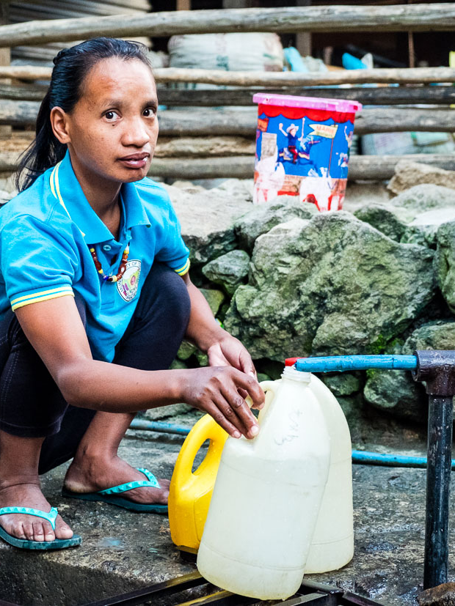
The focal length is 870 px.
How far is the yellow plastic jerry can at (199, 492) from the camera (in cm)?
190.4
